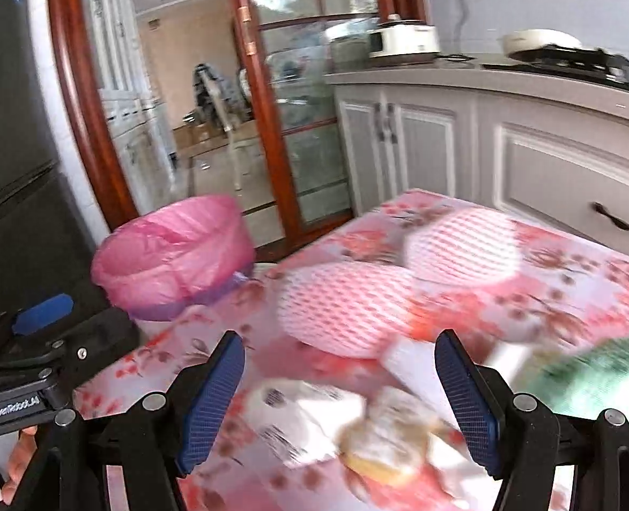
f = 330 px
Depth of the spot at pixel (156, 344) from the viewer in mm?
358 mm
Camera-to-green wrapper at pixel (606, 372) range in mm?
119 mm
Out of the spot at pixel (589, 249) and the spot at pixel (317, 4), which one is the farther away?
The spot at pixel (317, 4)
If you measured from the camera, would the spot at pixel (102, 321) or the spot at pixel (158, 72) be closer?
The spot at pixel (102, 321)
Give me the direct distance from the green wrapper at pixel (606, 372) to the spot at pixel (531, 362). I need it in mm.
53 mm
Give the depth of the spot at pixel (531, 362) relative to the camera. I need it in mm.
167 mm
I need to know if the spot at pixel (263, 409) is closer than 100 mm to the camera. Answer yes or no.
No
